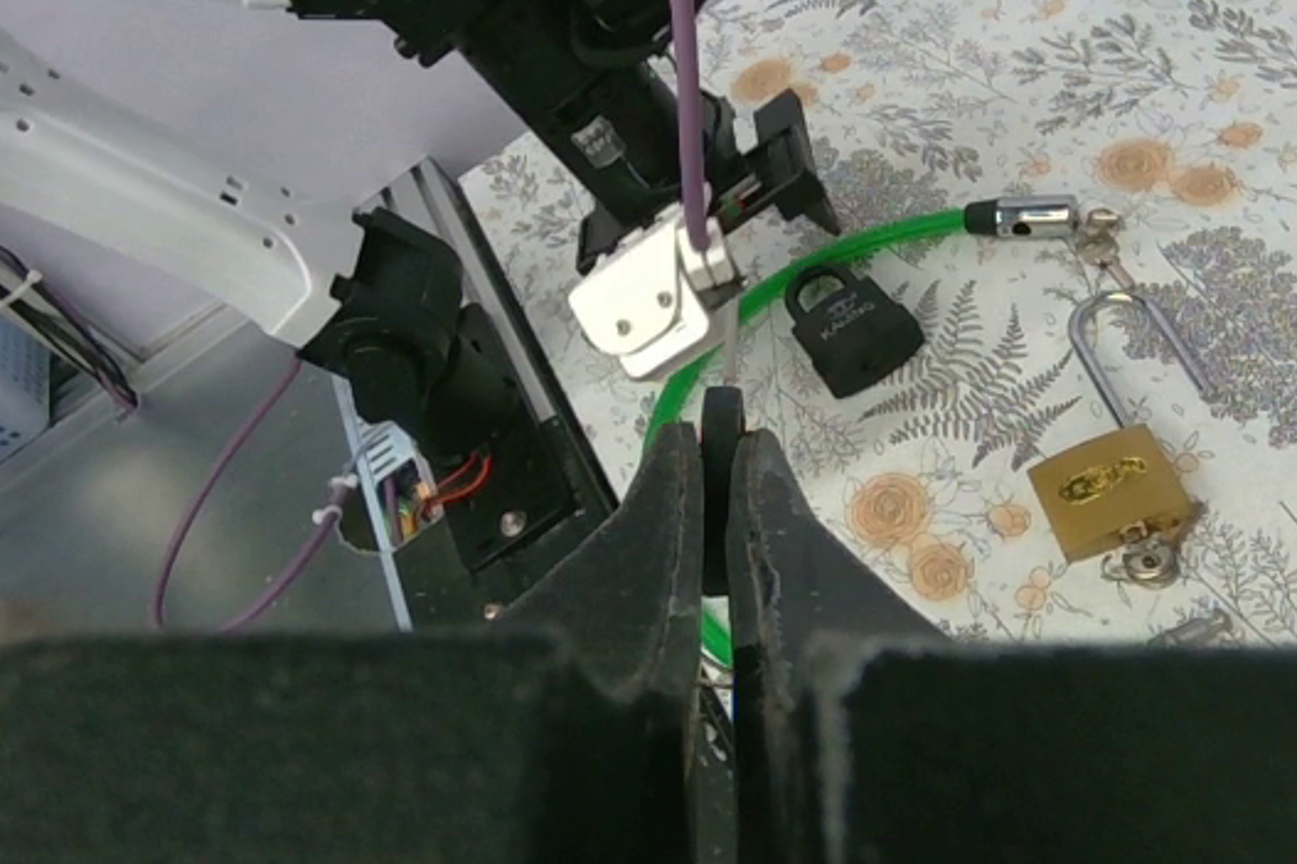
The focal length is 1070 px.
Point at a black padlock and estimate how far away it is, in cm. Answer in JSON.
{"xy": [860, 336], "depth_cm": 53.5}
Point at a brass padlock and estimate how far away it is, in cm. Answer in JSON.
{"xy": [1113, 496], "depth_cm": 45.3}
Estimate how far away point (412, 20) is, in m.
0.387
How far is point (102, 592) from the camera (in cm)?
69.7
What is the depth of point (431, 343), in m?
0.545
